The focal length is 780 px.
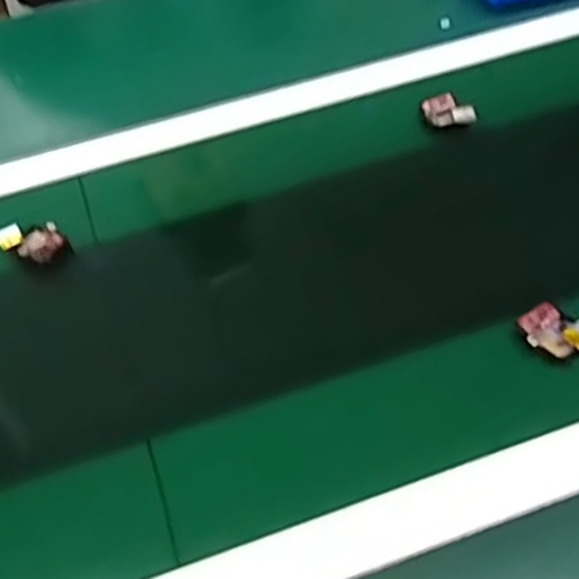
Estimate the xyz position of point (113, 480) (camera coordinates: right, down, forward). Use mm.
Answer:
(-146, 159, 649)

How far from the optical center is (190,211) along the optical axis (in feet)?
4.132

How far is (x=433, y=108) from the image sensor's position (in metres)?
0.729

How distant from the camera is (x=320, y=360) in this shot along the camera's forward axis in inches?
58.37

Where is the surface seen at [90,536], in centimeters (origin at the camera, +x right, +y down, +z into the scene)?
(-16.0, 19.9, 62.7)

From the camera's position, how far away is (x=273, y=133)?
1.182 meters

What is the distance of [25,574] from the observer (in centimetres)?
59.5

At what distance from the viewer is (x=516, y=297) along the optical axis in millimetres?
1272

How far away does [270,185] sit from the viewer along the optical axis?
1.230 meters

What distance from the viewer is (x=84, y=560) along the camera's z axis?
0.619 metres

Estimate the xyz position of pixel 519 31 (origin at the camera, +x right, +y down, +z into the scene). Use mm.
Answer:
(242, -273, 829)

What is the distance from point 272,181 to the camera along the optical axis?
1224 millimetres

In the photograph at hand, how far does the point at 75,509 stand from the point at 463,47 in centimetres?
57.3
